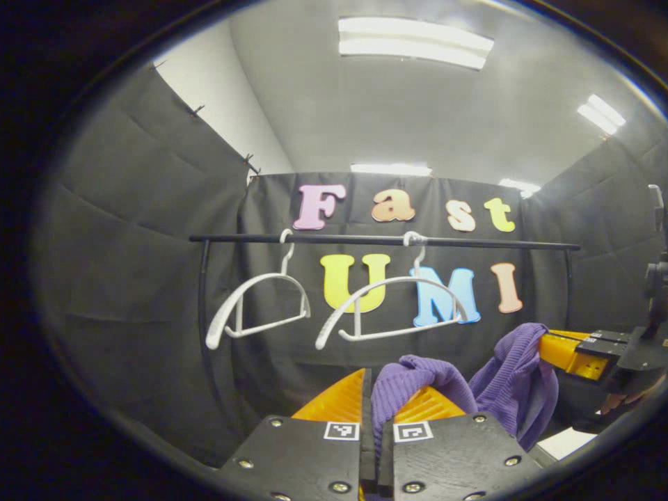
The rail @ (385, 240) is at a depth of 41.5 cm.
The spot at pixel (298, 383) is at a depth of 80.5 cm.
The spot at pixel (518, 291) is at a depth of 77.3 cm.
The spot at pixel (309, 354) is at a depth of 85.6 cm.
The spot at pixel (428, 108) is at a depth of 162.0 cm.
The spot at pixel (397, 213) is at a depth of 120.4 cm.
